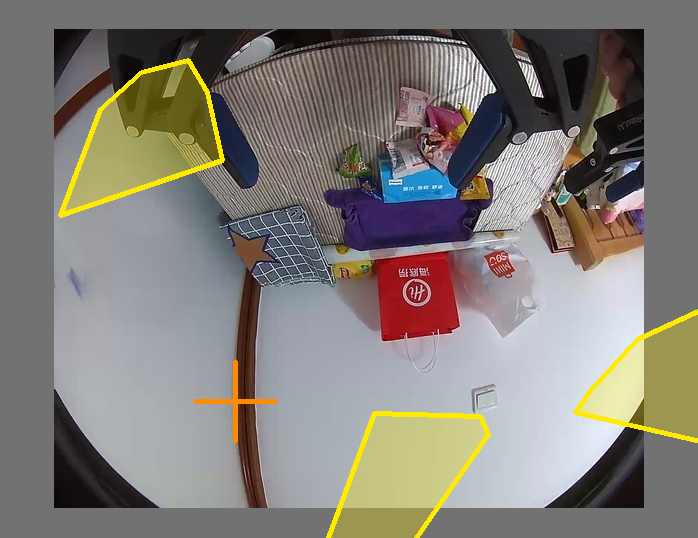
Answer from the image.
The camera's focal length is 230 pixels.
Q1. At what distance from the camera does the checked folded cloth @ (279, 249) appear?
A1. About 64.0 centimetres

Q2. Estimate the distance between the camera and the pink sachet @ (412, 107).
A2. About 29.8 centimetres

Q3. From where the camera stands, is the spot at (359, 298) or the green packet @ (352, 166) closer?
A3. The green packet @ (352, 166)

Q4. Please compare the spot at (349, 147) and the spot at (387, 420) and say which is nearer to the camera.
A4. The spot at (349, 147)

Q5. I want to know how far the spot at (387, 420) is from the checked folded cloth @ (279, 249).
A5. About 63.2 centimetres

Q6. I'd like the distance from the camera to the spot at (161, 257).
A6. About 40.5 centimetres

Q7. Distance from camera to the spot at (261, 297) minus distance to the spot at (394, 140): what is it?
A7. About 45.1 centimetres

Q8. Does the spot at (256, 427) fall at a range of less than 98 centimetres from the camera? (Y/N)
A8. Y

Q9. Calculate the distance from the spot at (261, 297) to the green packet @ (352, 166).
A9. About 65.9 centimetres

